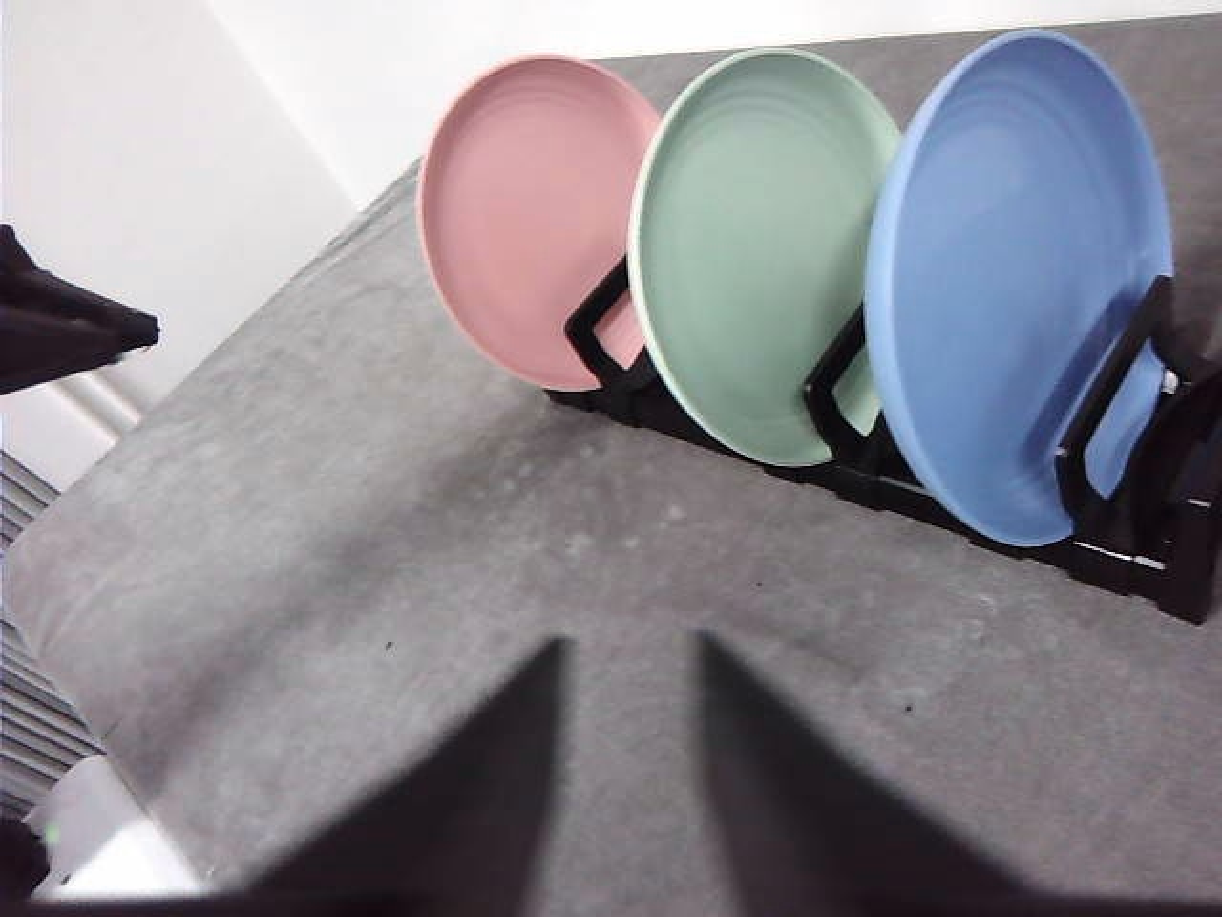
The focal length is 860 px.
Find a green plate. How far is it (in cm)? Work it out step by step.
Pixel: (764, 249)
Edges: (710, 434), (791, 51)
Apparent span = sqrt((791 - 710)**2 + (434 - 51)**2) = 391 px
Real span ~ 18.5 cm
Depth = focal length * real span / apparent span = 860 * 18.5 / 391 = 40.7 cm
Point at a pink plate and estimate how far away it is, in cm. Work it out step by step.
Pixel: (537, 201)
Edges: (489, 358), (559, 58)
Apparent span = sqrt((559 - 489)**2 + (358 - 58)**2) = 308 px
Real span ~ 18.5 cm
Depth = focal length * real span / apparent span = 860 * 18.5 / 308 = 51.7 cm
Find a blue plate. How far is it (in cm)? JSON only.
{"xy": [1012, 277], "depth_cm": 36.3}
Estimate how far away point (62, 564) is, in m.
0.728
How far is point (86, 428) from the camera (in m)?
1.424
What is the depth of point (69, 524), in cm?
76.7
